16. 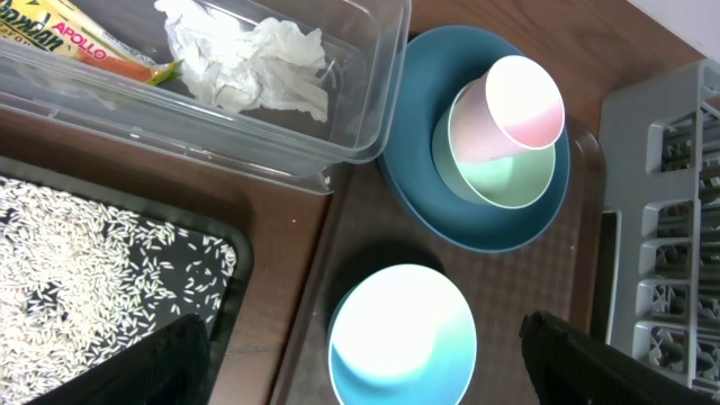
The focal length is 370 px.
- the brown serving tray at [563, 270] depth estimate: 393 mm
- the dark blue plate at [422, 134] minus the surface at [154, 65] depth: 95 mm
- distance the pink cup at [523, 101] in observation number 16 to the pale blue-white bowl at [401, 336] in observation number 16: 220 mm
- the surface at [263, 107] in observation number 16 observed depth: 278 mm
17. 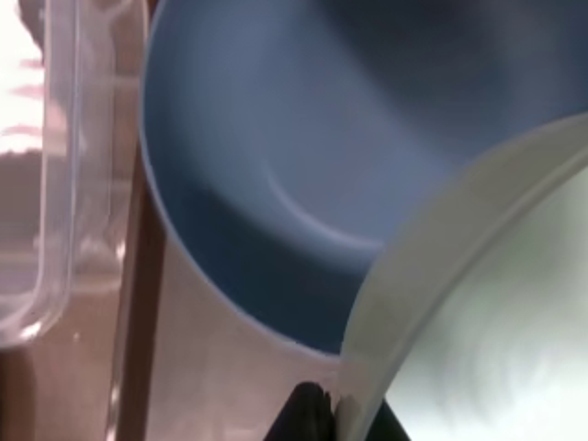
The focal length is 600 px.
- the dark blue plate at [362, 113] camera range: 273 mm
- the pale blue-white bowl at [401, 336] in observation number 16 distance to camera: 308 mm
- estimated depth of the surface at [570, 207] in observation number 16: 411 mm
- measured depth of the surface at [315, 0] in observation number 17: 265 mm
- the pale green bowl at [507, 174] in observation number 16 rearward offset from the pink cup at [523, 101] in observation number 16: 54 mm
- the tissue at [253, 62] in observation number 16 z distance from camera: 269 mm
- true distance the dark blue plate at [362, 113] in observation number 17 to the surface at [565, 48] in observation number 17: 94 mm
